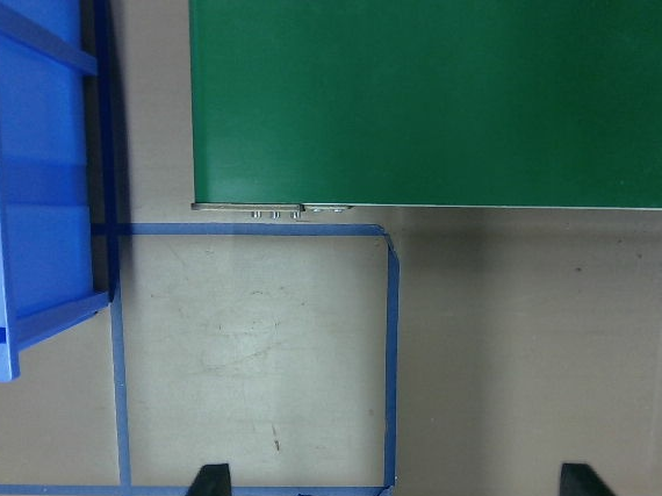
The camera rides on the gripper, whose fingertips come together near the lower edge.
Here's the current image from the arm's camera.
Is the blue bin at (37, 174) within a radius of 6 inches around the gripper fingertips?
no
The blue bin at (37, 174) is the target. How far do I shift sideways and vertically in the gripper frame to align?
left: 9.3 inches, up: 4.2 inches
